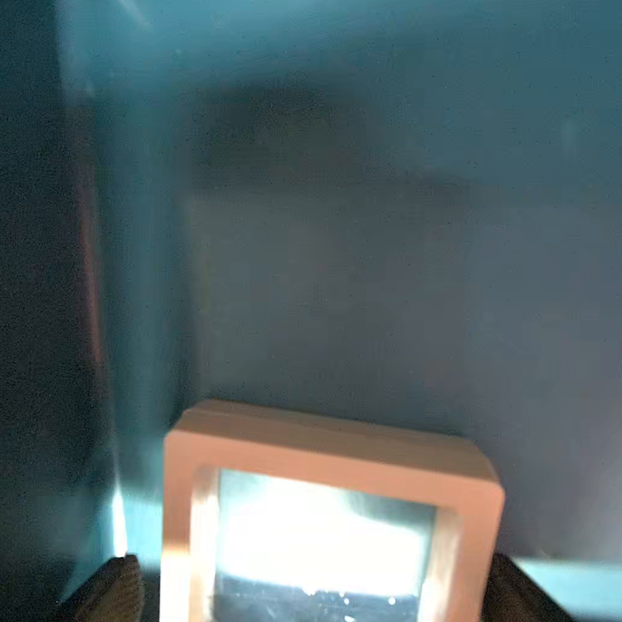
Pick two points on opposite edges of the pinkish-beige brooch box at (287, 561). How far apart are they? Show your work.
Real size ≈ 7.1 cm
Endpoints: (162, 558), (490, 567)
Size in the image = √((490 - 162)² + (567 - 558)²) = 328 px
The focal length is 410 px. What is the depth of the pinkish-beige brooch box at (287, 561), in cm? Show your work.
Depth = focal length · real size / size in the image = 410 · 7.1 / 328 = 8.9 cm
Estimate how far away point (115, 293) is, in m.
0.106
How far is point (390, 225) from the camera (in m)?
0.095
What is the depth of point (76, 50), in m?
0.093
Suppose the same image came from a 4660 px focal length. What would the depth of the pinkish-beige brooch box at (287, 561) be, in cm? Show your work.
Depth = focal length · real size / size in the image = 4660 · 7.1 / 328 = 100.9 cm
